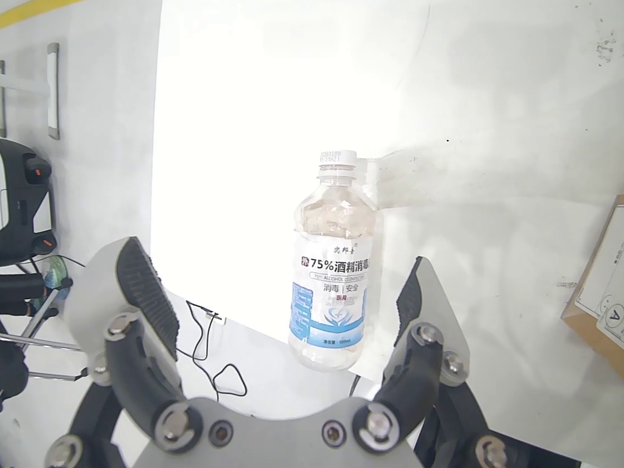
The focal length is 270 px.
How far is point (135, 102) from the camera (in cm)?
111.2
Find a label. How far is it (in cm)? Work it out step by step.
Position in the image: (331, 268)
Edges: (327, 347), (333, 237)
Apparent span = sqrt((333 - 327)^2 + (347 - 237)^2) = 110 px
Physical span ≈ 8.8 cm
Depth = focal length * physical span / apparent span = 270 * 8.8 / 110 = 21.6 cm
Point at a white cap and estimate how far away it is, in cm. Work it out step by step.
Position in the image: (339, 156)
Edges: (320, 157), (356, 158)
Apparent span = sqrt((356 - 320)^2 + (158 - 157)^2) = 36 px
Physical span ≈ 2.7 cm
Depth = focal length * physical span / apparent span = 270 * 2.7 / 36 = 20.2 cm
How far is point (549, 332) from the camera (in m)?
0.20
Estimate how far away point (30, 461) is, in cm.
276.2
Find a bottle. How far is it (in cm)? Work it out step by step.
Position in the image: (336, 219)
Edges: (326, 369), (338, 150)
Apparent span = sqrt((338 - 326)^2 + (369 - 150)^2) = 219 px
Physical span ≈ 17.3 cm
Depth = focal length * physical span / apparent span = 270 * 17.3 / 219 = 21.3 cm
